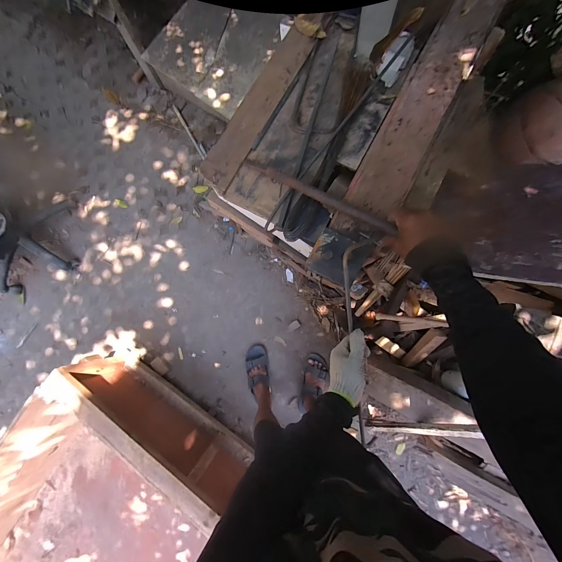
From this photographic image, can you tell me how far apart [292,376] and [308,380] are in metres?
0.075

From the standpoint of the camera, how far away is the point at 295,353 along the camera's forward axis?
126.5 cm

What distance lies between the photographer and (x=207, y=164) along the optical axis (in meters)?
0.588

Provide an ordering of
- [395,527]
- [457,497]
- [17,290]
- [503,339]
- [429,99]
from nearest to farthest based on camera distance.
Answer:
[395,527] → [503,339] → [429,99] → [457,497] → [17,290]

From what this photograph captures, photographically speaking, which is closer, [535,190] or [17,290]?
[535,190]

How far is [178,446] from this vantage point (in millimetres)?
982

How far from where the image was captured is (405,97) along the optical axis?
568 millimetres

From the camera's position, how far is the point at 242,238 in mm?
1354

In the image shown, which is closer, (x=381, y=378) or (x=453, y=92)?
(x=453, y=92)

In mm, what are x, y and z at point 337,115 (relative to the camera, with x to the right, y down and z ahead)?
(130, -380, 599)

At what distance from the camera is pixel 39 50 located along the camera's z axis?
1537 mm

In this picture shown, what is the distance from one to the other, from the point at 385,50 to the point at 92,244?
1.539 meters

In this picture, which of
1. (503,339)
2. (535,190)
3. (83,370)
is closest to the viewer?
(503,339)

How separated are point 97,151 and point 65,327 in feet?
3.217

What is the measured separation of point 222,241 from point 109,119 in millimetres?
974

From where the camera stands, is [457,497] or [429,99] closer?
[429,99]

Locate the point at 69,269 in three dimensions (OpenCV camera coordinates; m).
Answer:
(-1.127, -0.060, 1.388)

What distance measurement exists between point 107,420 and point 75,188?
131.9 cm

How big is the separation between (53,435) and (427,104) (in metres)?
1.677

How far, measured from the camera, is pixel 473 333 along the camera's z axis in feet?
1.139

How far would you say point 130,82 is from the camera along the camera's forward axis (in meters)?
1.455

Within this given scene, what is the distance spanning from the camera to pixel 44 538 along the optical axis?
116.5 centimetres

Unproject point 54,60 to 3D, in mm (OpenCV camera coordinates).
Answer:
(-1320, -1283, 1520)
